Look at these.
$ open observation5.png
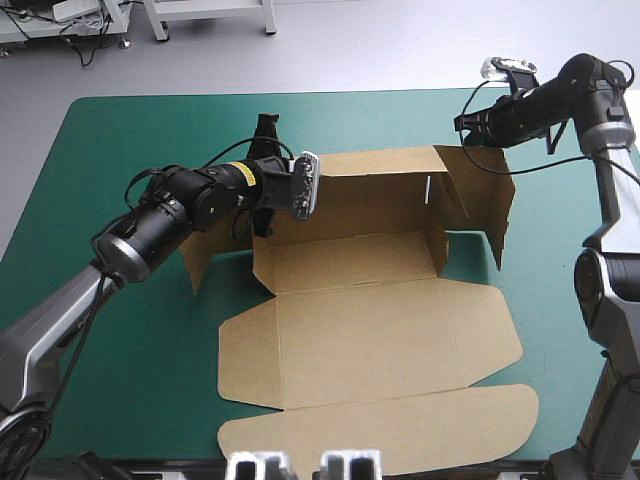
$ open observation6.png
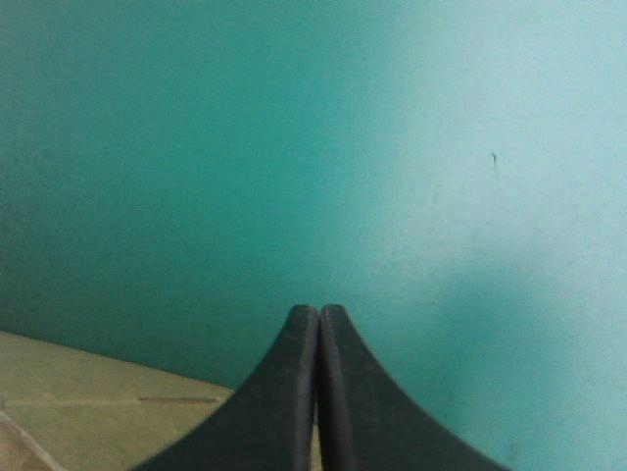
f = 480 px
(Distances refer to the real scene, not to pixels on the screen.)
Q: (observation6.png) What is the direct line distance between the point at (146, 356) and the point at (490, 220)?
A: 22.0 centimetres.
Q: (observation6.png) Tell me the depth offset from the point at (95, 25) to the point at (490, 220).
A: -10.0 centimetres.
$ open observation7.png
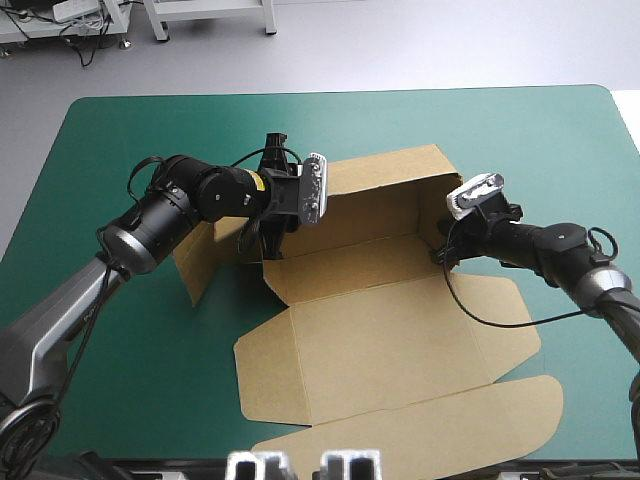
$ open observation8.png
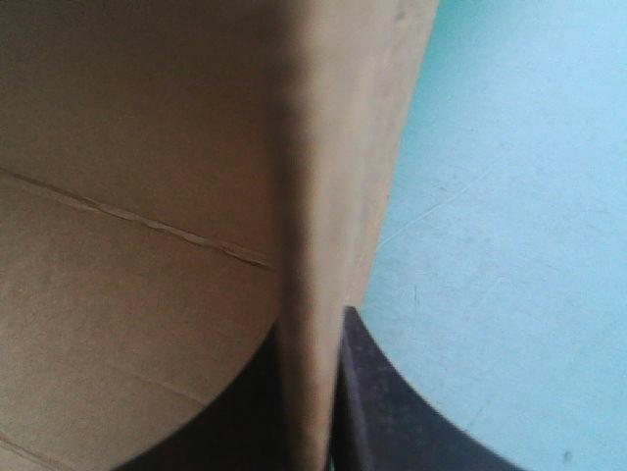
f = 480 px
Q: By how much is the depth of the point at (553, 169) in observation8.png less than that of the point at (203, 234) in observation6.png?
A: 6.5 centimetres.
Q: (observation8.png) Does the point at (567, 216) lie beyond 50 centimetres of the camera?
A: No.
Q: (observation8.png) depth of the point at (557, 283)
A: 20.9 centimetres.
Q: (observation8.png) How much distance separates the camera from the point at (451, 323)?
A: 20.1 centimetres.
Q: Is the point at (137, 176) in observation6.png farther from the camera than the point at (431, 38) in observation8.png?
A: Yes.
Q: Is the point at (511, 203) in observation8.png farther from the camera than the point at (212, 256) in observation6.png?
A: No.
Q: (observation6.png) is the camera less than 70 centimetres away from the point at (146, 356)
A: Yes.
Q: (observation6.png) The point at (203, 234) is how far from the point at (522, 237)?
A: 18.1 centimetres.
